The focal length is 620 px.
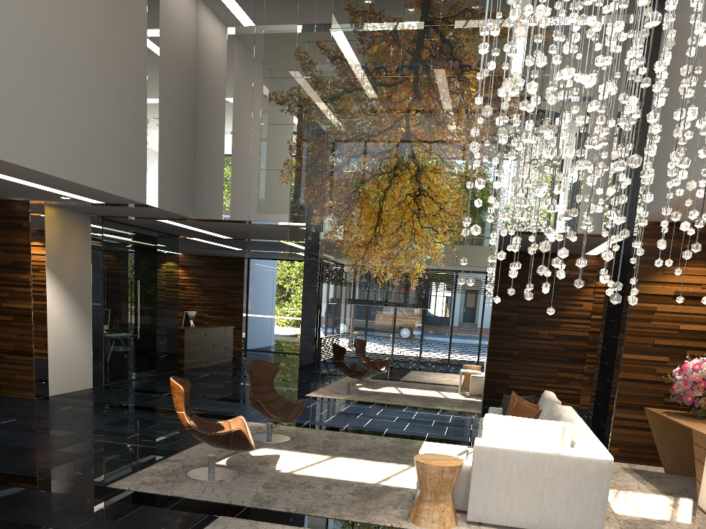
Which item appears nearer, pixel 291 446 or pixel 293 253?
pixel 291 446

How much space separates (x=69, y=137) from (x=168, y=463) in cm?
371

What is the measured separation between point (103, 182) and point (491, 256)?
588cm

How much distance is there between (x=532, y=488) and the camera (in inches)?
178

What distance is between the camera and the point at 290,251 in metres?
8.65

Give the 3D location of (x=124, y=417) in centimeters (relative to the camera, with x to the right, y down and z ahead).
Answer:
(-303, 198, 794)

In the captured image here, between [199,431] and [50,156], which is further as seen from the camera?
[50,156]

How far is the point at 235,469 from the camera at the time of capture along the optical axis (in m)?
5.79

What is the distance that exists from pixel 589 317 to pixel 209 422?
7969 millimetres

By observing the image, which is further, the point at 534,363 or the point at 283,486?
the point at 534,363

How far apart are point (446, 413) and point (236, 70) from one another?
5.88 metres

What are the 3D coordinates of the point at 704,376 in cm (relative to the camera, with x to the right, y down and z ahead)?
(352, 110, 615)

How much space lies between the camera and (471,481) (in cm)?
464

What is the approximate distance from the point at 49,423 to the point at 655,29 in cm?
860

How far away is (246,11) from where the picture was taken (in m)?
9.99

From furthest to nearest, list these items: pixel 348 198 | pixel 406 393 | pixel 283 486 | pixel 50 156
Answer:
pixel 406 393
pixel 348 198
pixel 50 156
pixel 283 486

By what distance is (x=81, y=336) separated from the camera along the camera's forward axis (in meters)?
10.0

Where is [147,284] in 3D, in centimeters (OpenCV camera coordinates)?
(-390, 39, 1198)

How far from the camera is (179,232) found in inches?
490

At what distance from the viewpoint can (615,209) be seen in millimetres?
2677

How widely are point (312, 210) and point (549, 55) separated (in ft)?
11.0

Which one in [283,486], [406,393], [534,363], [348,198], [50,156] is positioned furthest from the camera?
[534,363]

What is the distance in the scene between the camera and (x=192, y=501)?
4803 millimetres
